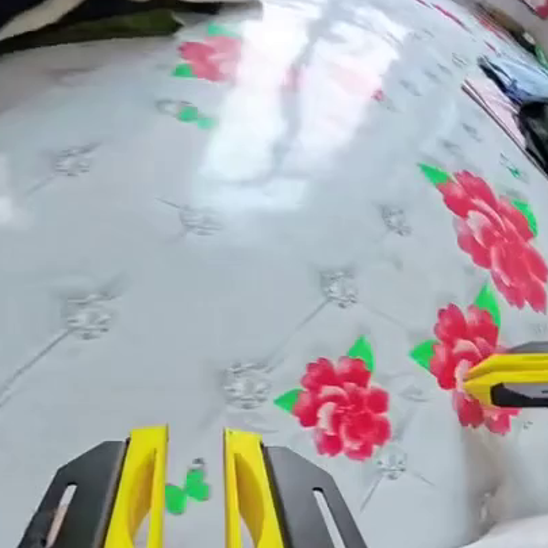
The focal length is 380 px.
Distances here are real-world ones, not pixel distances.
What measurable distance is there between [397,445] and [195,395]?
0.167 metres

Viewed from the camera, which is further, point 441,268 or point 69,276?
point 441,268

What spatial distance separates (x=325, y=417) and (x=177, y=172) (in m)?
0.240

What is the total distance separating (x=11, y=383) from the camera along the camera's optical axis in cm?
20.2

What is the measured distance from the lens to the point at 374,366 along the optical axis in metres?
0.307

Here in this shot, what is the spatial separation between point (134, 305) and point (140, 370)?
0.161 ft

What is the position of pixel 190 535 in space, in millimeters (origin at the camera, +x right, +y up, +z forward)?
(-49, -155, 187)

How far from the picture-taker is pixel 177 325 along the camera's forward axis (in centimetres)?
26.4

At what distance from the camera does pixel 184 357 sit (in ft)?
0.829

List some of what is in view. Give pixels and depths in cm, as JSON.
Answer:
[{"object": "bed", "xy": [117, 218], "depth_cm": 29.3}]

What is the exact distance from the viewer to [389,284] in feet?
1.180

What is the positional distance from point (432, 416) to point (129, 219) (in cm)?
29.9

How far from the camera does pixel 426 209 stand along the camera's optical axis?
1.470 ft

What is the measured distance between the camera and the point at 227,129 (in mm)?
394

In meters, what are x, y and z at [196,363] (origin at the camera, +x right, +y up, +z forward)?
(-0.053, -0.060, 0.254)

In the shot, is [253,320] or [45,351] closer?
[45,351]

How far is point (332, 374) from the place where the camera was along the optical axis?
288mm

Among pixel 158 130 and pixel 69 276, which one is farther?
pixel 158 130
